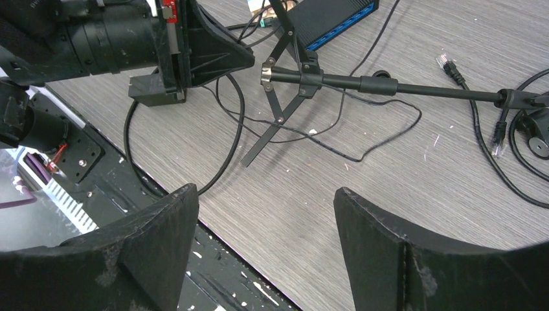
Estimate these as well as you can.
Camera-to-pixel (397, 260) range? Round it. Don't use digits. -> eight centimetres
What's the camera depth reading for pixel (417, 234)? Round it. Don't use digits. -> eight centimetres
How far would I have to move to get from pixel (417, 234) to pixel (397, 260) in a straight line? Round it. Don't use digits. -> one centimetre
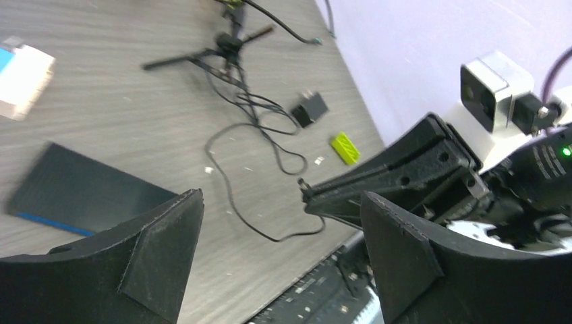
Camera-to-pixel (394, 176) range? Round it. Don't use digits. -> twenty-two centimetres
What's the camera depth reading for pixel (95, 149)? Round it. Don't use digits. -> thirty-one centimetres
How far would I have to move to get from pixel (247, 144) to pixel (204, 291) in a straight line? Round it. Don't use digits. -> twenty-two centimetres
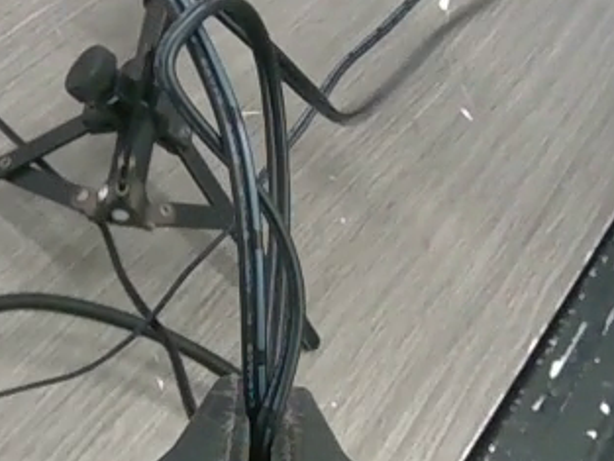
Camera-to-pixel (6, 77) range? Round it. Don't use digits. -> thirty-eight centimetres
What's the camera depth reading for pixel (44, 460)? Round it. Don't use digits. -> thirty centimetres
How far would I have to move to get from pixel (308, 442) to pixel (6, 77) in a straight line? Round it. Don't use digits. -> thirty-two centimetres
